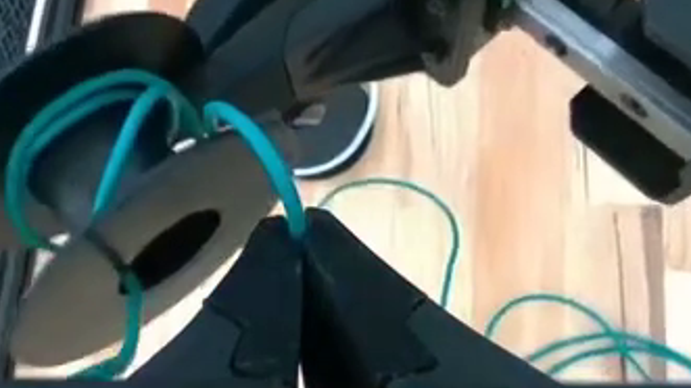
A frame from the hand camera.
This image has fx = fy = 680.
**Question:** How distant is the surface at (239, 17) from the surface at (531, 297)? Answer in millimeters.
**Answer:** 263 mm.

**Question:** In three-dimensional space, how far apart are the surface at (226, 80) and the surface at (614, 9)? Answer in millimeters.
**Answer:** 81 mm.

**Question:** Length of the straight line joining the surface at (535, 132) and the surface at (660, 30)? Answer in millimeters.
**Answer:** 262 mm.

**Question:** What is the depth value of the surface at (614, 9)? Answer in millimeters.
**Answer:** 144 mm.

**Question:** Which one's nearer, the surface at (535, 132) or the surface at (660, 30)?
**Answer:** The surface at (660, 30).

